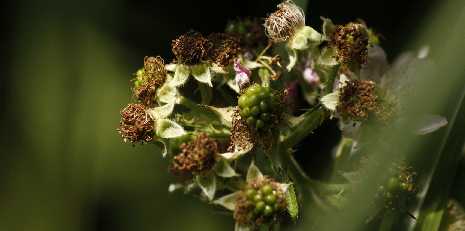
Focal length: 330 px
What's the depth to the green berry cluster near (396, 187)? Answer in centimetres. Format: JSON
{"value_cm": 7}

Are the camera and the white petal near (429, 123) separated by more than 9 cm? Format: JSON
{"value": false}

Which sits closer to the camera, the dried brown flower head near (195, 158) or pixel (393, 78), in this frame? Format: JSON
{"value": "dried brown flower head near (195, 158)"}

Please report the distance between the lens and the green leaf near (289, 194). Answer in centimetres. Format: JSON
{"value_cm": 7}

